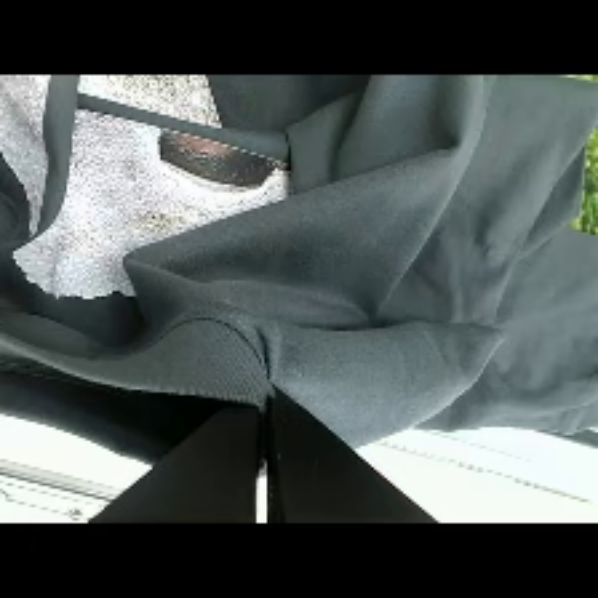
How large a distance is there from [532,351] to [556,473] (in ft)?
0.363

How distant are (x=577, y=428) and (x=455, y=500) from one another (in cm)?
9.3

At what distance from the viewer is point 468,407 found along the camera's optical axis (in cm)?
36.2

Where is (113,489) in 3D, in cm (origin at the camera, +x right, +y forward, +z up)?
(-9.4, 39.2, -10.2)

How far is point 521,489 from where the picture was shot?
41.8cm

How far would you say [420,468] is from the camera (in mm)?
406

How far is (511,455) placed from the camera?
0.405 m

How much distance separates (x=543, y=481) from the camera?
1.363 feet

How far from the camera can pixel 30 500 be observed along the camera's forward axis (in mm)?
392

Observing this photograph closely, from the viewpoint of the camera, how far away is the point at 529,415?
1.207 ft

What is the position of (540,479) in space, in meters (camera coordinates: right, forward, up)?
(0.189, 0.415, -0.100)

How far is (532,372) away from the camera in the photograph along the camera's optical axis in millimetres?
360

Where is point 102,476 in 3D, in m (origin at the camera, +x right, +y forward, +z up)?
(-0.099, 0.386, -0.092)

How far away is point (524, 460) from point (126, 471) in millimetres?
260

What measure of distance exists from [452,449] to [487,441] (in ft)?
0.075

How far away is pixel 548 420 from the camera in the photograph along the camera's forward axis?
0.376 metres

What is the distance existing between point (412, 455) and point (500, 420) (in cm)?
6.1

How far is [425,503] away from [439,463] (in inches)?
1.29
